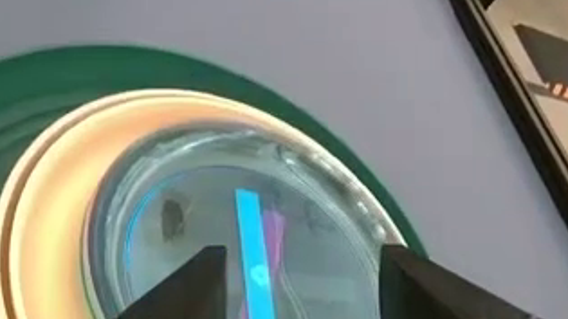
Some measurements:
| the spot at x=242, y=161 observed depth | 28.2 centimetres |
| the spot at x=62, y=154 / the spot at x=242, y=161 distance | 8.7 centimetres |
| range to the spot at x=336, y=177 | 30.2 centimetres |
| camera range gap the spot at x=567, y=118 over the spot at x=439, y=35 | 192.8 centimetres |
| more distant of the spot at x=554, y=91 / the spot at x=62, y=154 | the spot at x=554, y=91 |
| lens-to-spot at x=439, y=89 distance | 49.2 centimetres |
